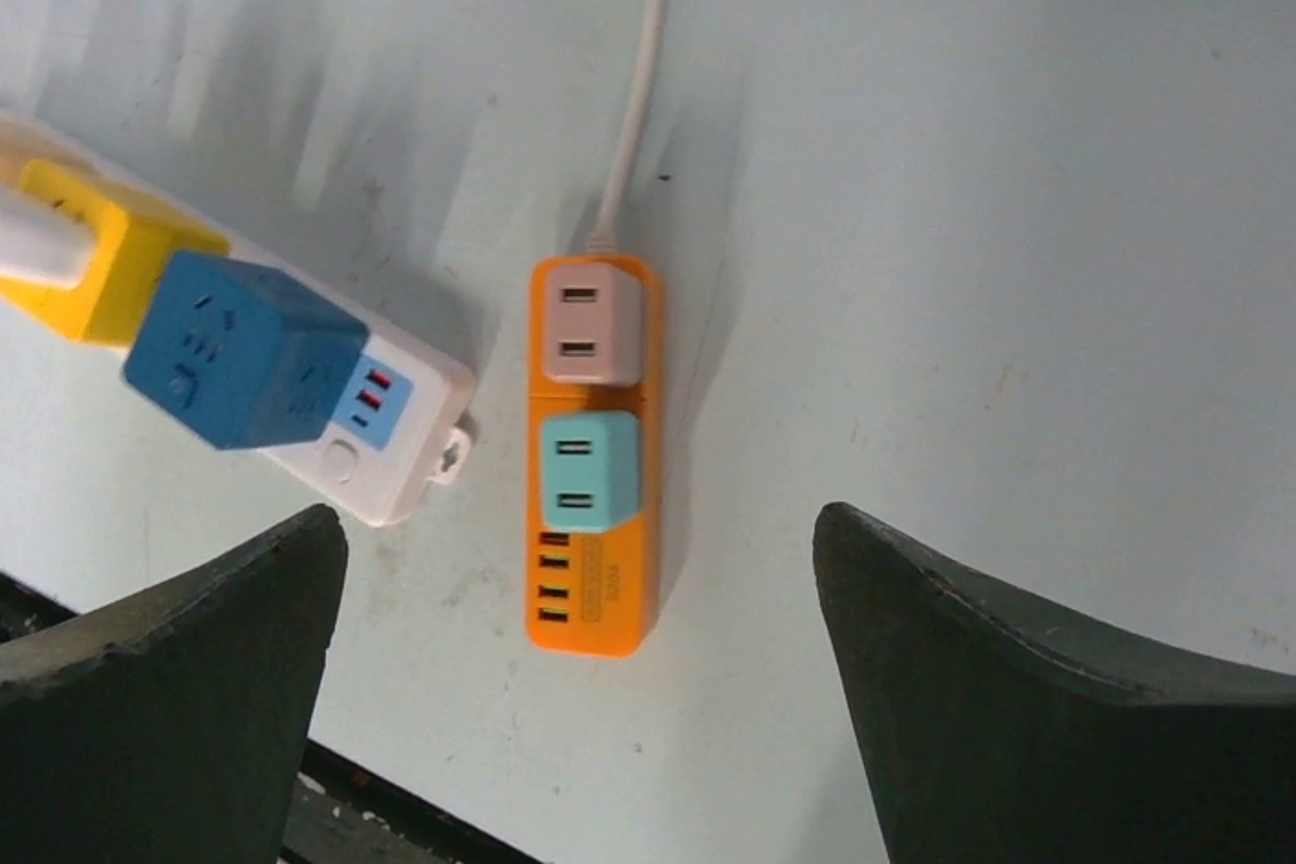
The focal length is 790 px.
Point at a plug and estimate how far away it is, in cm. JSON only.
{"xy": [246, 352], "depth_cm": 28.9}
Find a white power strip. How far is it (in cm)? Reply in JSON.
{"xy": [376, 480], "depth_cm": 34.2}
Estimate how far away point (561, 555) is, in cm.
31.6
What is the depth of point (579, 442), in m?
0.266
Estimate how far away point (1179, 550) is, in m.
0.279
